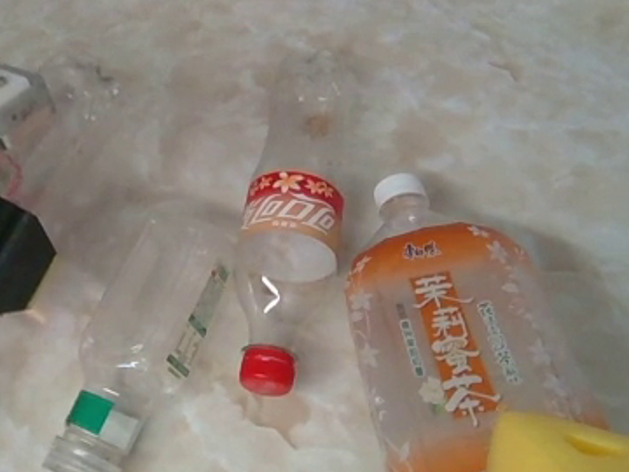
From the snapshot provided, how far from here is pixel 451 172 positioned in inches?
19.14

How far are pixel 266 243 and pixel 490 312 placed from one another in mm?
134

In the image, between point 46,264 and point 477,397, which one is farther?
point 46,264

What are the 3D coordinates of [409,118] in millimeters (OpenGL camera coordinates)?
(70, 88, -518)

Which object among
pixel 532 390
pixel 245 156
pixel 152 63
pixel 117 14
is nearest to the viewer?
pixel 532 390

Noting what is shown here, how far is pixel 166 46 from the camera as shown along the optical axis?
0.596 meters

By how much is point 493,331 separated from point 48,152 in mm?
381

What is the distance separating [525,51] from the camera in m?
0.541

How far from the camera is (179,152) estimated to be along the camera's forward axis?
0.524m

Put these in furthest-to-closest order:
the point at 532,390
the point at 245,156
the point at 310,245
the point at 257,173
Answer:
the point at 245,156, the point at 257,173, the point at 310,245, the point at 532,390

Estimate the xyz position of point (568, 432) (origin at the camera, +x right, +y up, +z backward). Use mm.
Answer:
(30, -24, -89)

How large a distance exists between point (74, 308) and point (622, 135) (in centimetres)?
39.1

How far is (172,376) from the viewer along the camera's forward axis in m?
0.407

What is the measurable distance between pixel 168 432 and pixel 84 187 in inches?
8.25

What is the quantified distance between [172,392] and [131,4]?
0.398 meters

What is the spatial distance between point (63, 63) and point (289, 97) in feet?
0.729

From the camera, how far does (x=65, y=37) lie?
623mm

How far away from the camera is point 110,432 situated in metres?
0.388

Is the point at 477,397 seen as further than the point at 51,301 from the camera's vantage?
No

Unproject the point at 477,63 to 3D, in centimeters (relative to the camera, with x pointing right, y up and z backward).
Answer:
(12.5, 13.4, -54.0)

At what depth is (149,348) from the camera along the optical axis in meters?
0.399

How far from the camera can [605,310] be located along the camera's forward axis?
0.420 meters

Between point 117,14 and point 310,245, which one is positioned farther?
point 117,14
